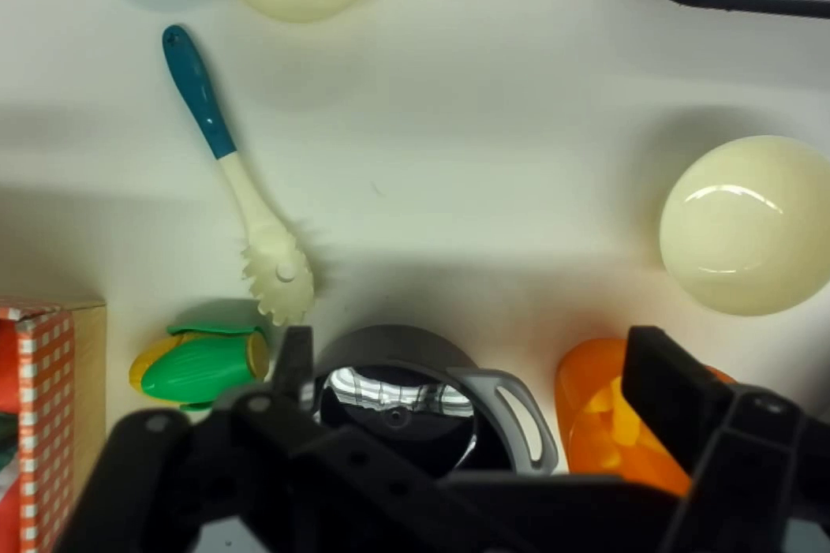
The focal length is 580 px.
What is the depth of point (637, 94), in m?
0.285
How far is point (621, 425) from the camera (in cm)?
26.1
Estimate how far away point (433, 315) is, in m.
0.318
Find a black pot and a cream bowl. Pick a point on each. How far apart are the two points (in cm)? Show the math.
Black pot: pixel (390, 344), depth ≈ 27.1 cm
Cream bowl: pixel (753, 223), depth ≈ 27.7 cm
Gap in the image plane ≈ 18.3 cm
Depth gap = 27.7 - 27.1 = 0.6 cm
Distance = sqrt(gap in the image plane^2 + depth gap^2) = sqrt(18.3^2 + 0.6^2) = 18.3 cm
